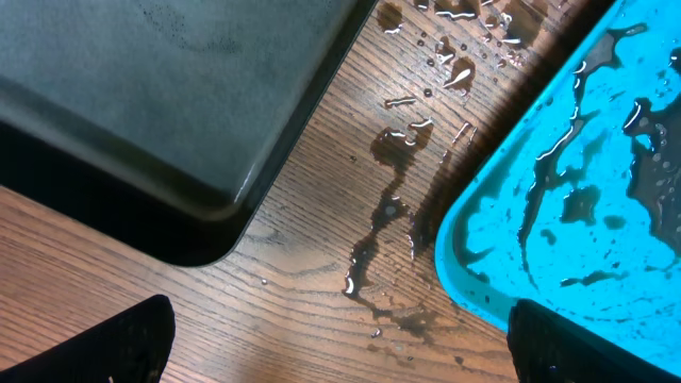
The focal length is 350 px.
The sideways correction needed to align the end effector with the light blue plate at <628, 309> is 0.182 m to the right.
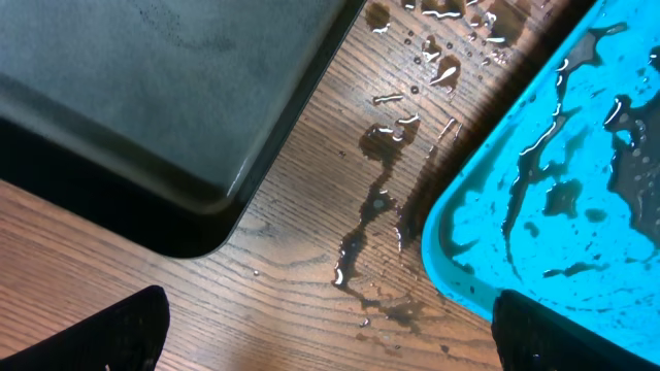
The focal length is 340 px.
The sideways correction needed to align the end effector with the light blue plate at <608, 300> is 0.182 m to the right.
